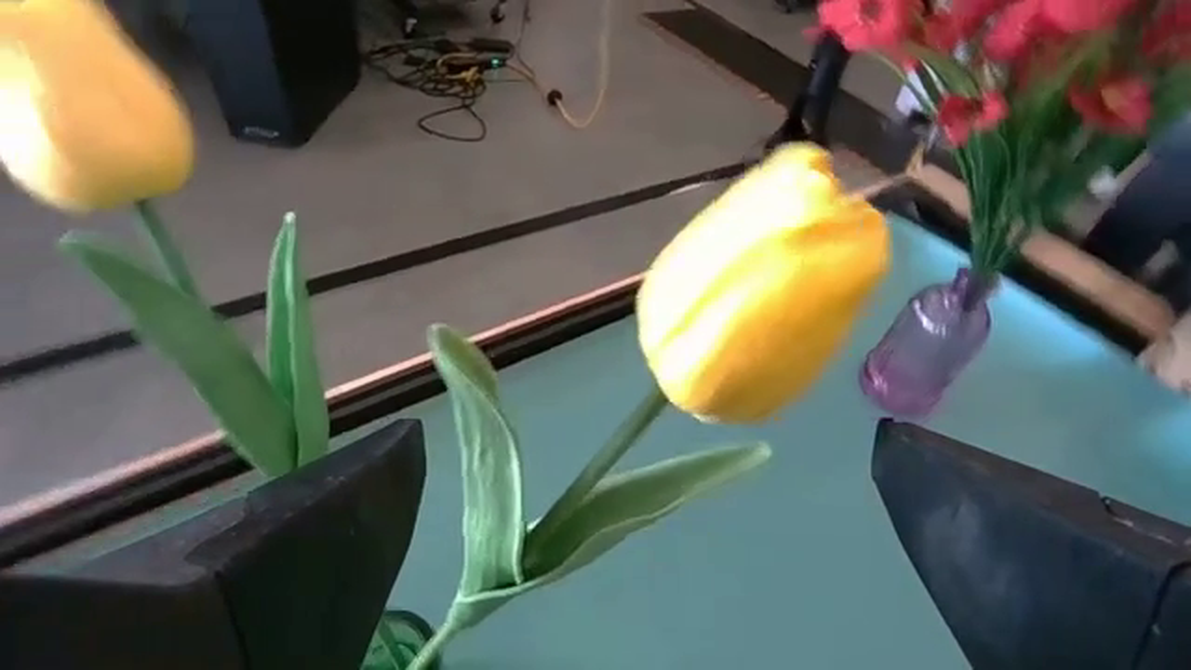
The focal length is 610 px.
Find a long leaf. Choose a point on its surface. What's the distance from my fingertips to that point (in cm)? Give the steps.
Where the fingertips would meet: at (656, 446), depth ≈ 11.0 cm
Long leaf: at (175, 324), depth ≈ 15.4 cm
Forward = object depth − fingertip depth = 15.4 − 11.0 = 4.4 cm
Right of the fingertips ≈ -12.0 cm
Down from the fingertips ≈ -2.3 cm
Total distance = √(forward² + right² + down²) = √(4.4² + (-12.0)² + (-2.3)²) = 13.0 cm
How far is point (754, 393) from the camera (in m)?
0.11
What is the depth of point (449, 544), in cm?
36.9
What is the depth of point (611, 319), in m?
0.52
